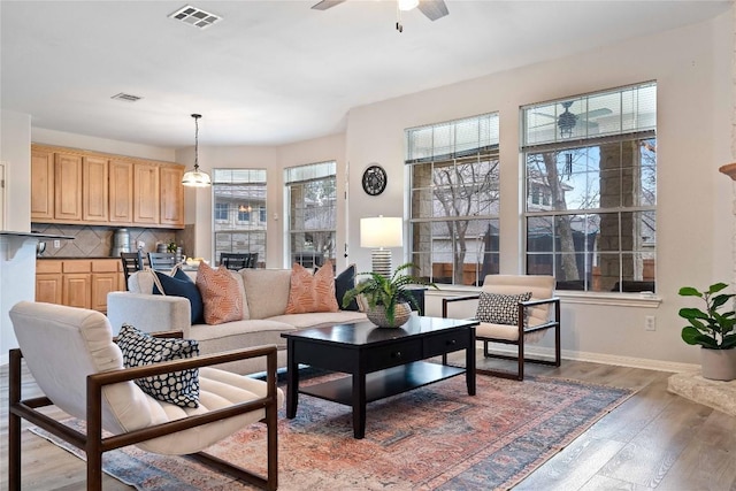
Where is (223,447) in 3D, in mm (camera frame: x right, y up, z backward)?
(-725, -1017, -2744)

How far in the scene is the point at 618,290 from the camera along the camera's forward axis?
16.0 feet

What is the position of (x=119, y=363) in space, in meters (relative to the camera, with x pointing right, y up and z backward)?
(-0.84, -0.40, -1.84)

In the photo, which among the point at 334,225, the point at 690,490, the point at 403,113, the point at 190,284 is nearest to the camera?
the point at 690,490

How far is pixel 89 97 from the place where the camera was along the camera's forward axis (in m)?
6.23

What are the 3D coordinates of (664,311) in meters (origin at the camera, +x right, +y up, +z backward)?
(2.47, -0.55, -4.55)

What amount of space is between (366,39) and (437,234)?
93.2 inches

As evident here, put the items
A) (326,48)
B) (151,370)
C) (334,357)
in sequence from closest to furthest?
(151,370)
(334,357)
(326,48)

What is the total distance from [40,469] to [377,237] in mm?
3509

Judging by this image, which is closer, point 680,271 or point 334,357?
point 334,357

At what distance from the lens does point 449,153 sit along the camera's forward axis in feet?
19.8

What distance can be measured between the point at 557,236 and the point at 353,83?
8.65ft

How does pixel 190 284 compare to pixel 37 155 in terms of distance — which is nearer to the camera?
pixel 190 284

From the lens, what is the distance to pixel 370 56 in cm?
505

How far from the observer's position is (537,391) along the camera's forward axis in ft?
12.7

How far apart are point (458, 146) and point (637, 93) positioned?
5.99ft

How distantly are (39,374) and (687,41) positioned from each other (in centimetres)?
501

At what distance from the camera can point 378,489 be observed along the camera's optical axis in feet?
7.48

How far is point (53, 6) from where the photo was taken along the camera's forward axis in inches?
155

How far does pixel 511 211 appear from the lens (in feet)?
17.9

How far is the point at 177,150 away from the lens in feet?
30.5

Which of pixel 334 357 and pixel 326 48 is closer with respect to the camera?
pixel 334 357

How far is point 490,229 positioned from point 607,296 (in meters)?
1.36
